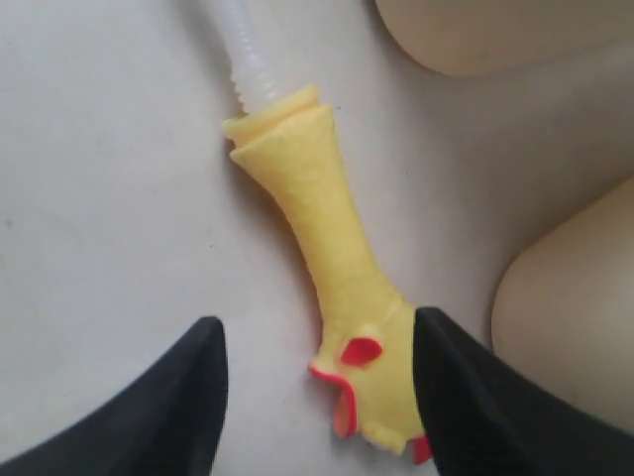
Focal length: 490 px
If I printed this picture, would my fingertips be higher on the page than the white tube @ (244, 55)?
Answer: No
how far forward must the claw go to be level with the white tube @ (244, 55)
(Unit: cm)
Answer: 7.4cm
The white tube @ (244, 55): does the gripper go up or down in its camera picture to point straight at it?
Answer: Up
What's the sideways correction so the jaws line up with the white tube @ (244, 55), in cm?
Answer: Left by 2.5cm
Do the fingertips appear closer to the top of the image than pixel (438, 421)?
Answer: Yes
